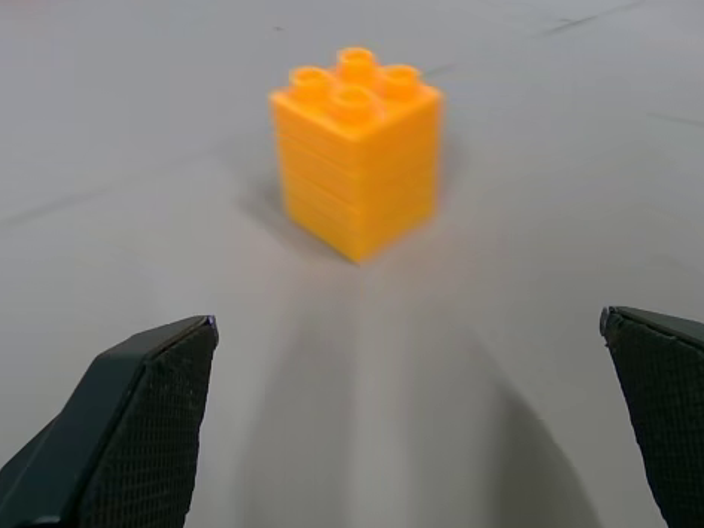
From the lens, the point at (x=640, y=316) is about 0.092 m away.
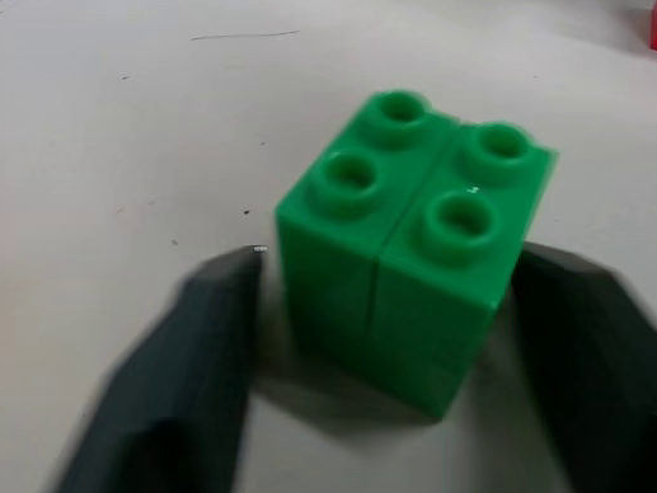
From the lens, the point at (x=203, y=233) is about 0.115 m away.
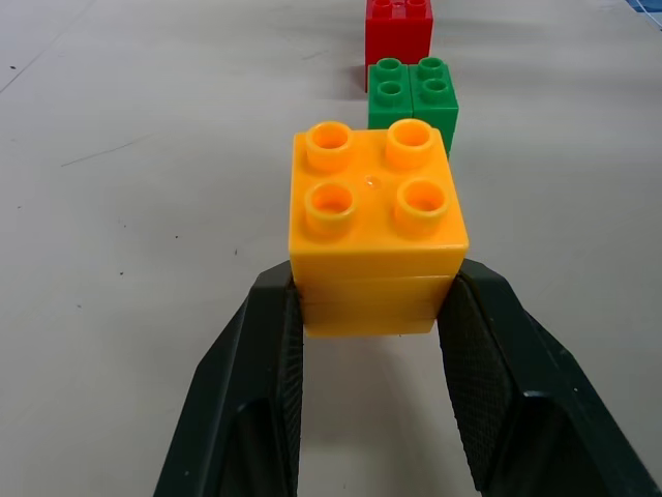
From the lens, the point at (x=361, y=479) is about 0.095 m away.
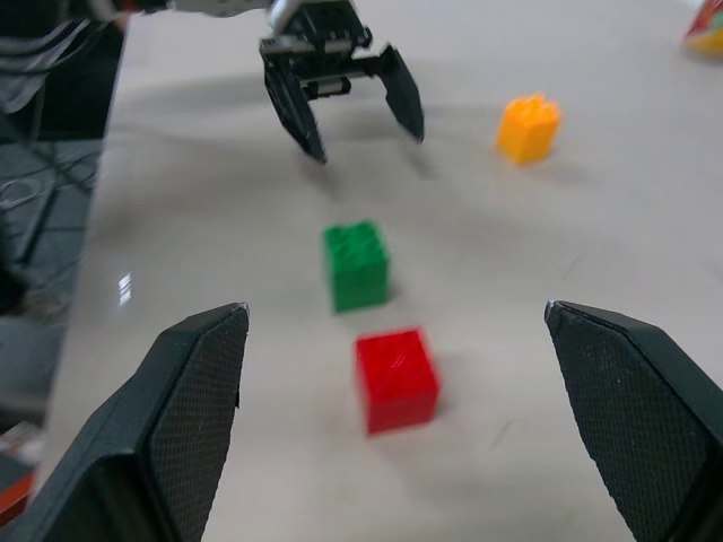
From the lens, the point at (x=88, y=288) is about 0.261 m away.
